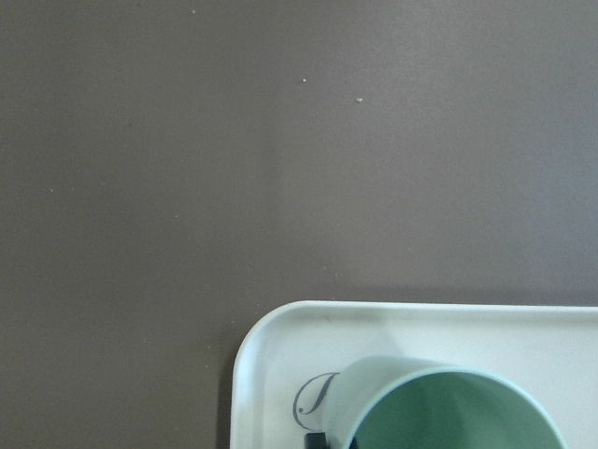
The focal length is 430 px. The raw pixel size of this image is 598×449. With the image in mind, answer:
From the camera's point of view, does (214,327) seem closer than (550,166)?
Yes

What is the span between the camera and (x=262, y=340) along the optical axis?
0.678ft

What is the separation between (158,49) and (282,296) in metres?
0.141

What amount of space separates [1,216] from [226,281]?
0.359 ft

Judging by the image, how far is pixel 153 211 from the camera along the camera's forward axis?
0.699ft

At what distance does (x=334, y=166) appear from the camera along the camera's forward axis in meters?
0.228

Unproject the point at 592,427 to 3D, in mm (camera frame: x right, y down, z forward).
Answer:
(157, 107, 230)

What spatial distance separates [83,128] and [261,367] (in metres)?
0.145

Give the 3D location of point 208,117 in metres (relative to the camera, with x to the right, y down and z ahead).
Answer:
(-0.046, -0.056, 0.222)

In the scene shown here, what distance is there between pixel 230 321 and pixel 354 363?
65 millimetres

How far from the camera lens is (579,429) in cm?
22.9

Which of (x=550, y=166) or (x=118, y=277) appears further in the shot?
(x=550, y=166)

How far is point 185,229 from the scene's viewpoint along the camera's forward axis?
21.4 cm

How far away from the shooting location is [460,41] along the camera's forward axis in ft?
0.808

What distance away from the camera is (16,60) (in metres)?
0.212

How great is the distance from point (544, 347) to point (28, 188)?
0.897 feet

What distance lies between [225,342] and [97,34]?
0.167 m

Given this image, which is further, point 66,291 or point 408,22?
point 408,22

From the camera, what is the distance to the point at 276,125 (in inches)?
8.90

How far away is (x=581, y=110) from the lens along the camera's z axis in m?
0.252

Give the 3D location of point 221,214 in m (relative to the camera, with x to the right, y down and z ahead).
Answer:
(-0.039, -0.006, 0.217)
